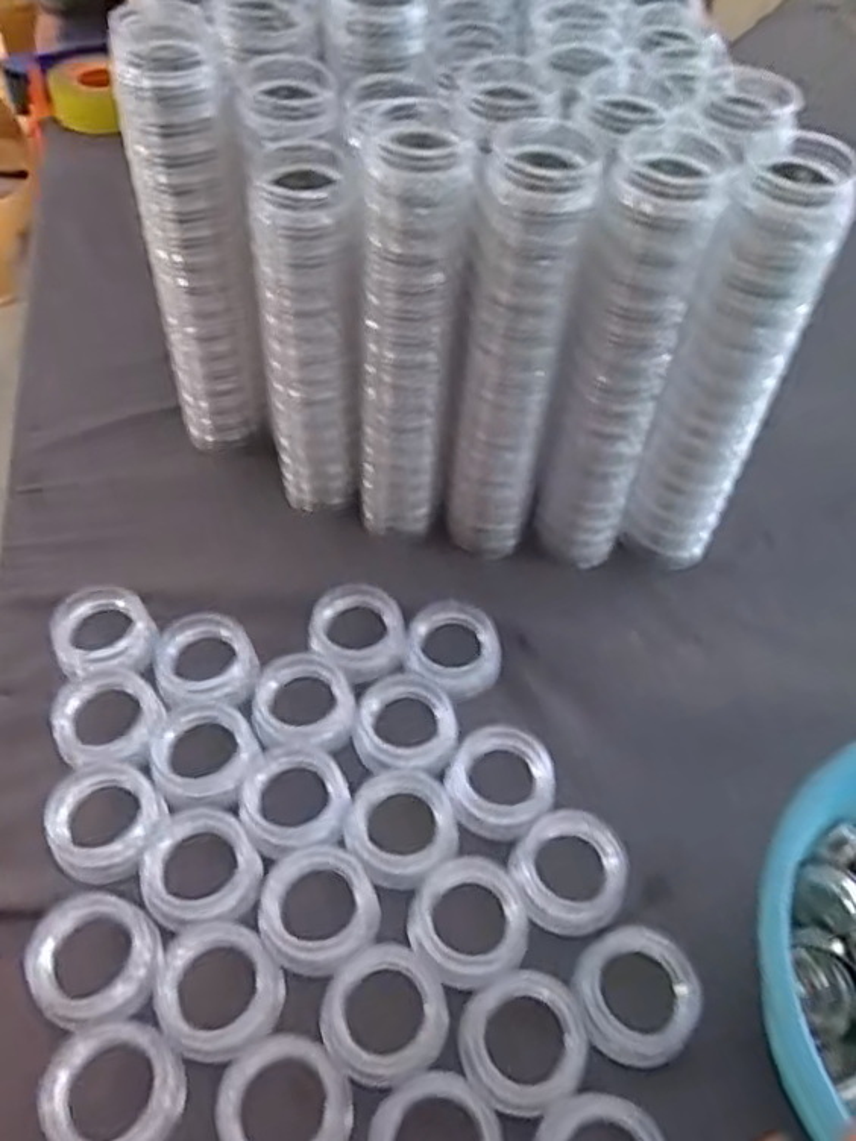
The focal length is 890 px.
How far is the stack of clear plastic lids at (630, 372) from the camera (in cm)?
60.1
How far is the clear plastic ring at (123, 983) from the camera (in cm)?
48.6
